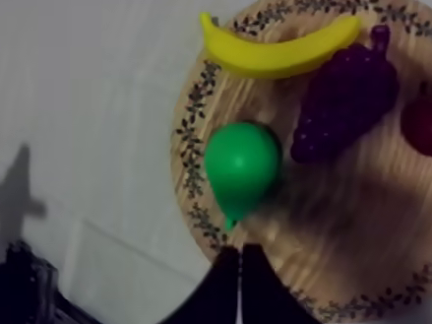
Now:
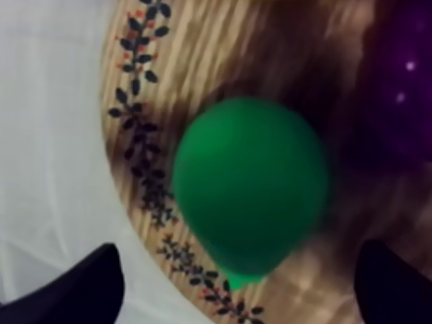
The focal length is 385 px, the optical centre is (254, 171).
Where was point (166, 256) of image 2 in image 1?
[192, 216]
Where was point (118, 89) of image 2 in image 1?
[183, 119]
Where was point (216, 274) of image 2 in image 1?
[219, 229]
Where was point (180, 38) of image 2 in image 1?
[218, 97]
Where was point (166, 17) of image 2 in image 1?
[213, 86]
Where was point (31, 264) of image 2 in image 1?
[96, 234]
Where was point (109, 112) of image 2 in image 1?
[176, 131]
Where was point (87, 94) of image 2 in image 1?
[163, 123]
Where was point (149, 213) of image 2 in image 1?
[187, 189]
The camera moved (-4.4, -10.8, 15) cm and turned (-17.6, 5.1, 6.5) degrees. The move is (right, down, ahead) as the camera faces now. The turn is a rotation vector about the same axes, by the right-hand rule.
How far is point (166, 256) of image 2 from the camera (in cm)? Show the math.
Match in image 1: (192, 216)
Lens distortion: small
Without the rotation = (192, 216) rotated by (17.6, -5.1, -6.5) degrees = (154, 106)
Parallax in y = 106 - 256 = -150 px
Pixels from centre = 106 - 171 = -65 px
Depth = (focal length * move down - pixels from centre * move ahead) / parallax = (385 * (-10.8) - (-65) * 15) / (-150) = (-4158 - (-975)) / (-150) = -3183 / (-150) = 21.2 cm
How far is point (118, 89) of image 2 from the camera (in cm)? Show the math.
Match in image 1: (183, 119)
Lens distortion: too large to triangulate
Estimated depth: about 18.4 cm
